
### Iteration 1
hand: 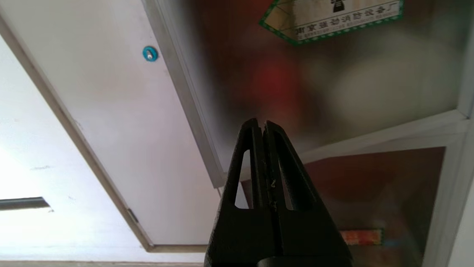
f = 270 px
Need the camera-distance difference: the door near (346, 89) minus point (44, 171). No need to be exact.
-0.7 meters

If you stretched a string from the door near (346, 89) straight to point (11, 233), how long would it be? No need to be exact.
2.0 meters


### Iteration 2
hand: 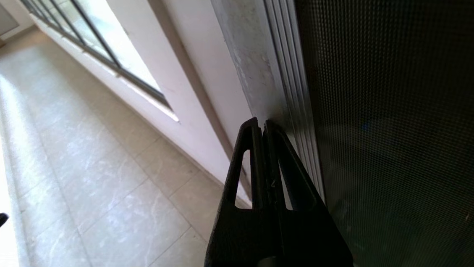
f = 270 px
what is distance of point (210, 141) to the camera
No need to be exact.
1.2 meters

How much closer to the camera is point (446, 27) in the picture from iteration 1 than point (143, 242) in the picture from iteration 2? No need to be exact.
1.1 meters

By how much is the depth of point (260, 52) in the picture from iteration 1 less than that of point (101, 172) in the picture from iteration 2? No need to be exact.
1.6 meters

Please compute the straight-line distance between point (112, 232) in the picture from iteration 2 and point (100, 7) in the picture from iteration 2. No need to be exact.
1.3 meters

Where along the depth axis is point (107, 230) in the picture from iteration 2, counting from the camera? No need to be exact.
1.8 meters

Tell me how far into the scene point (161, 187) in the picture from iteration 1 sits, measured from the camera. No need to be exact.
1.2 meters

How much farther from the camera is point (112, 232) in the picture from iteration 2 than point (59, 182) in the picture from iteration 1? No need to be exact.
0.5 meters

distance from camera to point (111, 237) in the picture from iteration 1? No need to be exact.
1.4 meters

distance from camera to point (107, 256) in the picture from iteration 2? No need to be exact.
1.6 meters

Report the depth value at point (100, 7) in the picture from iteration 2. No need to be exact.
1.4 meters

